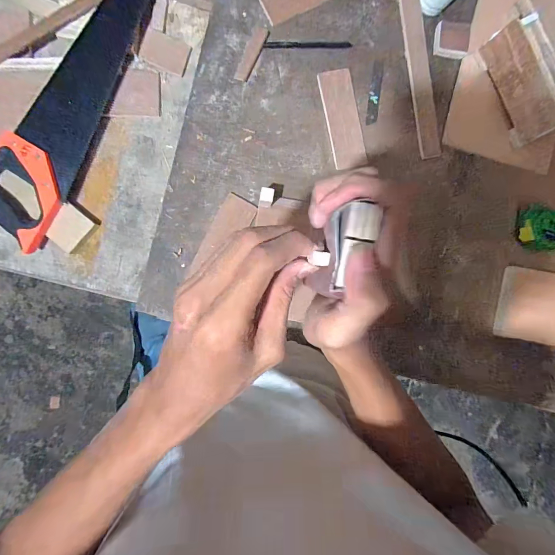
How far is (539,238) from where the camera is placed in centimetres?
51.2

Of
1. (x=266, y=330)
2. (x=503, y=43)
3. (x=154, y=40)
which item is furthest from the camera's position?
(x=154, y=40)

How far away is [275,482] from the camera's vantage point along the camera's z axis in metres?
0.257

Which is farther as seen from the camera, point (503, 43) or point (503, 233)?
point (503, 233)

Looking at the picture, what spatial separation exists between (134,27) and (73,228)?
0.326m

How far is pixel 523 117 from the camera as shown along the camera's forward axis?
1.583 feet

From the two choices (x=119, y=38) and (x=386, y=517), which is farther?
(x=119, y=38)

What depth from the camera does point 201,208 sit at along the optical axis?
498 millimetres

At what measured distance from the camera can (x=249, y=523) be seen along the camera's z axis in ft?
0.742

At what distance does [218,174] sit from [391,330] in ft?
1.217

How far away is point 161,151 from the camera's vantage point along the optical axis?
1.770 ft

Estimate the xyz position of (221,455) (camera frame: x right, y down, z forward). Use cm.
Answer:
(-4.9, 15.5, 28.4)

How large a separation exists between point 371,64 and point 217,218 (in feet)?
1.120

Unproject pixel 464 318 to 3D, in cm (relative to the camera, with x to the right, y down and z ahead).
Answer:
(31.1, 6.7, 54.3)

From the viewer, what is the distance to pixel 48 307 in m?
1.287

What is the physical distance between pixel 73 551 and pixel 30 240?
0.428 m

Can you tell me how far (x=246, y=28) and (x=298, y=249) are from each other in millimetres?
463

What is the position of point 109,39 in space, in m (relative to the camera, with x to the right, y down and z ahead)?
(-0.253, -0.357, 0.490)

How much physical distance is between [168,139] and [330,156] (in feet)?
0.875

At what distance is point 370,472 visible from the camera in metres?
0.270

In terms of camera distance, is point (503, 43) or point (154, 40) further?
point (154, 40)

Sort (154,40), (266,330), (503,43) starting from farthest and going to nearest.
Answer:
(154,40) > (503,43) > (266,330)

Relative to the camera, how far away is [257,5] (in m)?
0.485
